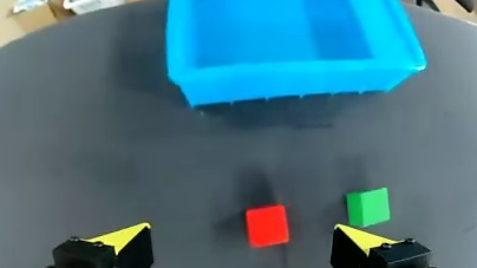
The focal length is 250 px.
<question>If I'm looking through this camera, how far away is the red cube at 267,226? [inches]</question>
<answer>7.3 inches</answer>
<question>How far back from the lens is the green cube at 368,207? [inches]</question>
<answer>7.5 inches</answer>
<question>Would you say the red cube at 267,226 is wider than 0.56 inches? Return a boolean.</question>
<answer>true</answer>
